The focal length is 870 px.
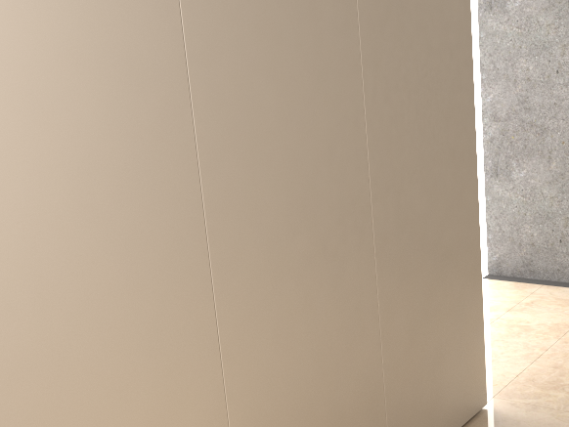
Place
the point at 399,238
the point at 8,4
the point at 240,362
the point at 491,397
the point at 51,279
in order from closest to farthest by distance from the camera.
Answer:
the point at 8,4 → the point at 51,279 → the point at 240,362 → the point at 399,238 → the point at 491,397

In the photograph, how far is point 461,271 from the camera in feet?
11.3

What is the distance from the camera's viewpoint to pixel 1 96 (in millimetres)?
1746

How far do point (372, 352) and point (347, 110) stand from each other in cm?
83

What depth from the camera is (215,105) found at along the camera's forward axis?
7.42 ft

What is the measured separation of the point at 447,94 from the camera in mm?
3271

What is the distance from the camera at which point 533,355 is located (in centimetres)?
424

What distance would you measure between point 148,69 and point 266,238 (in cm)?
63

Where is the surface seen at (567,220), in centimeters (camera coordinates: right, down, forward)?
(167, 4, 522)

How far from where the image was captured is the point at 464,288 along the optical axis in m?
3.48

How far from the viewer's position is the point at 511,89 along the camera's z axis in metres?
5.25

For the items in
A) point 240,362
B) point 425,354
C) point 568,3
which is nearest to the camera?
point 240,362

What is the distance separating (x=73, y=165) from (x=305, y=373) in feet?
3.58

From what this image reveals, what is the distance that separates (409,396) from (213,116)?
4.75 ft

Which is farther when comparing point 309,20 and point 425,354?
point 425,354

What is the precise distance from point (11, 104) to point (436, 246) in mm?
1916

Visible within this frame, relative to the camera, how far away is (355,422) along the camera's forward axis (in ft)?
9.48

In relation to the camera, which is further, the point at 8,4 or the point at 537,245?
the point at 537,245

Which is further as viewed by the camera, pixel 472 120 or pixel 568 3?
pixel 568 3

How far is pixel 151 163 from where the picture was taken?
2.09 meters

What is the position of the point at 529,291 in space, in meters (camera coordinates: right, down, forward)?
(1.44, 0.46, 5.18)

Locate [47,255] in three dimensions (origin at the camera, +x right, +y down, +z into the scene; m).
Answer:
(-0.51, 0.09, 1.85)

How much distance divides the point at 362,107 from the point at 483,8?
8.99ft
